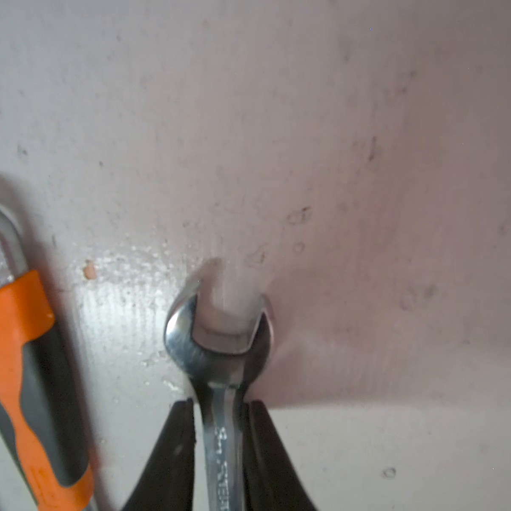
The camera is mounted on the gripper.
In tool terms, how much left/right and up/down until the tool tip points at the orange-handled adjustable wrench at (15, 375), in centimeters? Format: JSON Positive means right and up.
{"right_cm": -6.5, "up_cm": 1.8}
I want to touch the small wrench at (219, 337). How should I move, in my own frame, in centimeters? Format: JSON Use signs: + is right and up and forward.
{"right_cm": -0.3, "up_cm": 2.8, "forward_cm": 0.5}
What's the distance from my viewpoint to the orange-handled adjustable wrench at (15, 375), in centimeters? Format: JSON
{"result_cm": 8.7}
